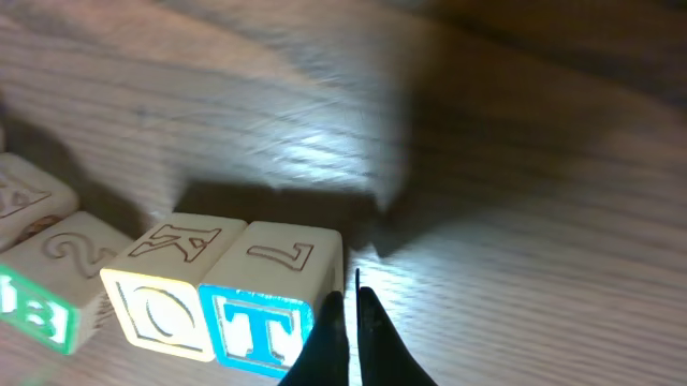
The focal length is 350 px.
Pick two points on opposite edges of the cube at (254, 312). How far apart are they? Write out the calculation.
Physical size ≈ 4.6 cm
Edge pixels: (221, 363), (311, 227)
Size in pixels = √((311 − 221)² + (363 − 227)²) = 163 px
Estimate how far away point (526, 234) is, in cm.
9.0
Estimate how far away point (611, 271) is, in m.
0.09
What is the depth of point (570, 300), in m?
0.10
